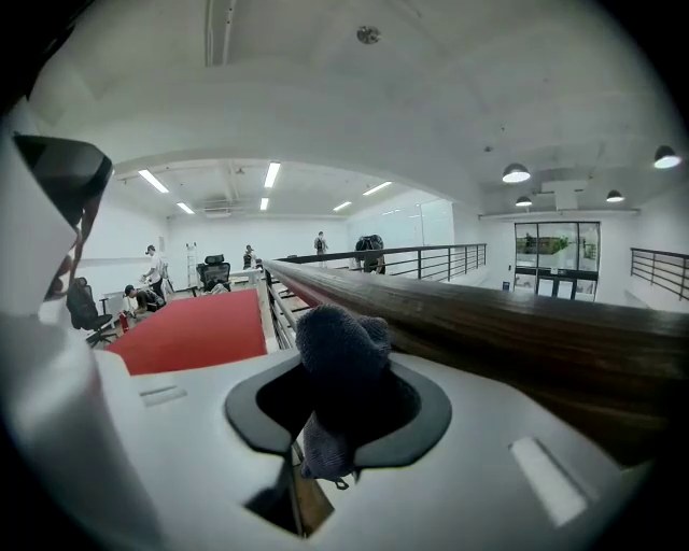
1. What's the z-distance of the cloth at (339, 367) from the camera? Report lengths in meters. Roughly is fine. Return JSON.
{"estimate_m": 0.1}
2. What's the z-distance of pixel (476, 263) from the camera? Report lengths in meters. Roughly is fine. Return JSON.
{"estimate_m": 4.2}
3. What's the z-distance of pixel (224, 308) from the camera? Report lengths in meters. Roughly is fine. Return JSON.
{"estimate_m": 0.9}
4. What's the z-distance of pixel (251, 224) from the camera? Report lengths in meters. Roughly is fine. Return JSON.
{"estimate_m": 5.8}
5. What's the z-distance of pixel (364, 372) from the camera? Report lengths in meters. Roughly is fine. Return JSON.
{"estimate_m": 0.1}
